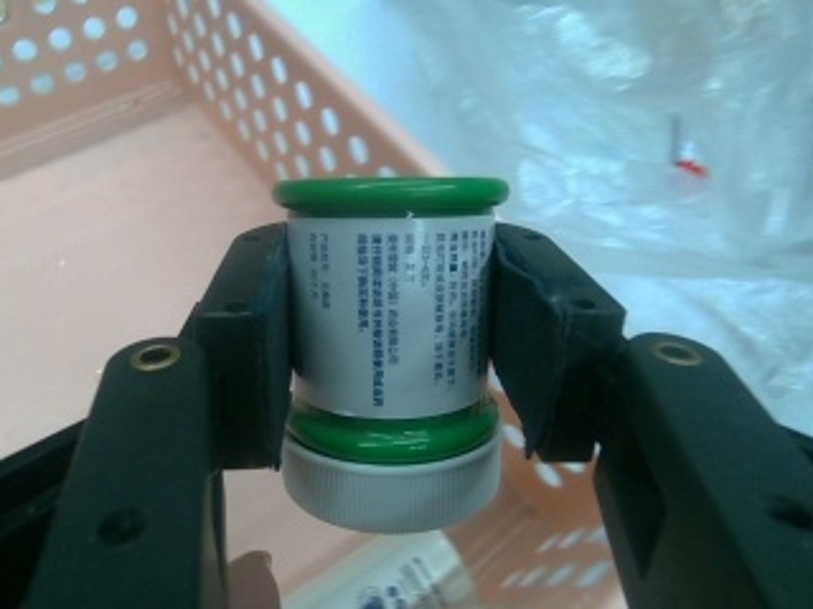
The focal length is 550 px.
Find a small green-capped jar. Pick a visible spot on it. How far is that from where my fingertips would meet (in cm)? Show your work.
Where the fingertips would meet: pixel (383, 281), depth: about 10.8 cm
Small green-capped jar: pixel (389, 447), depth: about 8.4 cm
Ahead = object depth - fingertip depth = 8.4 - 10.8 = -2.4 cm
Right of the fingertips: about 0.0 cm
Down from the fingertips: about 2.6 cm
Distance = sqrt(ahead^2 + right^2 + down^2) = sqrt((-2.4)^2 + 0.0^2 + 2.6^2) = 3.5 cm
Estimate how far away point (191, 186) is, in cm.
24.2
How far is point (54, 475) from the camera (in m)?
0.07
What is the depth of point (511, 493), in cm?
18.3
